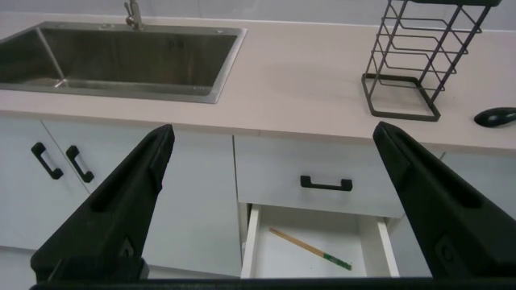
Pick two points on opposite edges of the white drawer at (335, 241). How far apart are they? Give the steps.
Actual size ≈ 32.3 cm
Edge pixels: (247, 241), (389, 241)
Size in pixels = 389 − 247 = 142 px
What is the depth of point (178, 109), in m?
0.485
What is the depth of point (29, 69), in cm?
82.3
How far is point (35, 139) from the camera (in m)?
0.550
